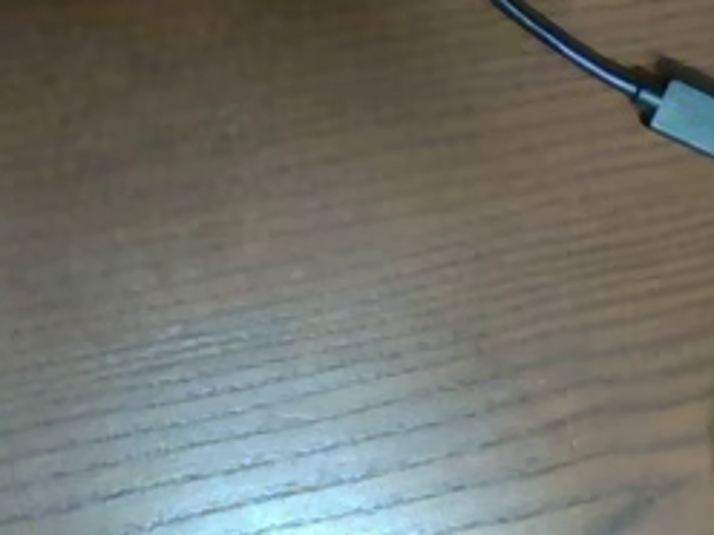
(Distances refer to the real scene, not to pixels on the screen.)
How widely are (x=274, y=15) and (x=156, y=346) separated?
7.4 centimetres

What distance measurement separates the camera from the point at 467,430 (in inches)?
8.81

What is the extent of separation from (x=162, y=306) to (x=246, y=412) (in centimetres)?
2.9

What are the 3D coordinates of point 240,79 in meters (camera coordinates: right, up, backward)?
(-0.023, 0.039, -0.209)

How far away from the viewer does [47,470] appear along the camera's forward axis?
209 millimetres

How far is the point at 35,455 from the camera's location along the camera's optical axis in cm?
20.9

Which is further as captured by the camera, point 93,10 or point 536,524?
point 536,524

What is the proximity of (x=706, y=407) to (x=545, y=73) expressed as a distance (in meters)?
0.096

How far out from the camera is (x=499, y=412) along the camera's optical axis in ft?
0.737

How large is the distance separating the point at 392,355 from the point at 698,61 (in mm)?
105

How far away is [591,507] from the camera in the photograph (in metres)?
0.230

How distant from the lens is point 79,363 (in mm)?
209

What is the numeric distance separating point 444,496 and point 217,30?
11.5 centimetres

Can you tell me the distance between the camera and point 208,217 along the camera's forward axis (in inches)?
8.30

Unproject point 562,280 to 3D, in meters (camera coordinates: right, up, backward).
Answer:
(0.050, -0.003, -0.225)

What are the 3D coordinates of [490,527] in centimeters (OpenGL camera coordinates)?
(3.3, -6.4, -22.6)

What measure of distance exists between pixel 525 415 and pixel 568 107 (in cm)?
7.5

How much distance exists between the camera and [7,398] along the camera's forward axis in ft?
0.680

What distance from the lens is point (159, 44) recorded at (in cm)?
20.6
